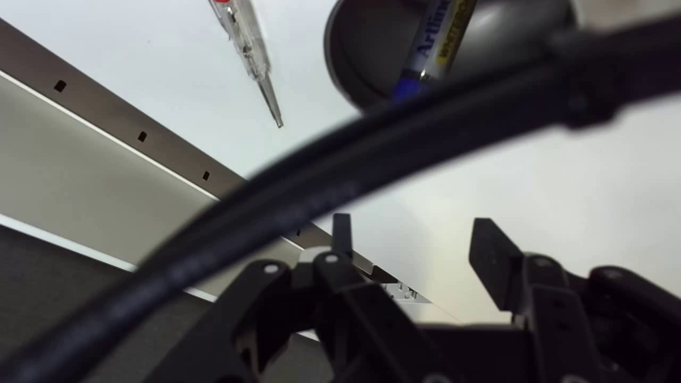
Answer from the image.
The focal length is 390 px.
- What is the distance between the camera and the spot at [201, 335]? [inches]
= 3.5
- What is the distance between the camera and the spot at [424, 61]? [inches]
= 6.3
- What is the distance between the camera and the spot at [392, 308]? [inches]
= 3.7
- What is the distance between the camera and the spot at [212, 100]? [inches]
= 13.5
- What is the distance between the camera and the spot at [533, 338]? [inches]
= 3.4
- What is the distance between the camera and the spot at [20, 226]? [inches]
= 17.2
